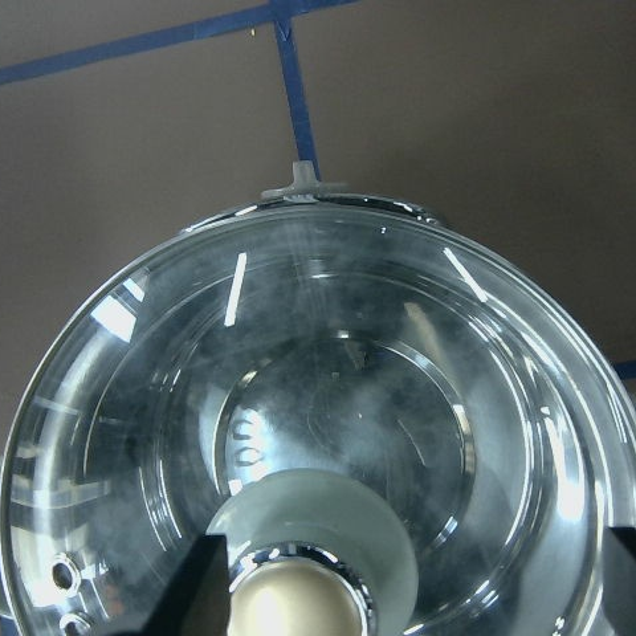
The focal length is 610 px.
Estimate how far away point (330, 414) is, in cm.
31.5
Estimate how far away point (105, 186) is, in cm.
35.6
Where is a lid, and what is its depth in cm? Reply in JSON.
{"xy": [322, 331], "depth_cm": 30.3}
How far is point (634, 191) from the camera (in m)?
0.34
